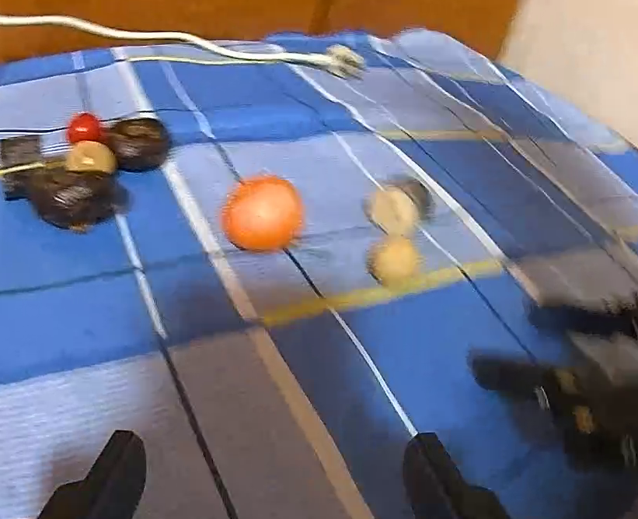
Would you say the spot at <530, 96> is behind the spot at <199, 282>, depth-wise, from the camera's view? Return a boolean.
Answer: True
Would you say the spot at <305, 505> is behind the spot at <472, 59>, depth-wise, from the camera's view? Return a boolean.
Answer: False
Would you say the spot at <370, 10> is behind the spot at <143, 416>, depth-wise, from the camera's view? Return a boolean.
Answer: True
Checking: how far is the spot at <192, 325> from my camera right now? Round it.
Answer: 20 cm.
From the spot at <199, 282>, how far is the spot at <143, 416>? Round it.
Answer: 8 cm.
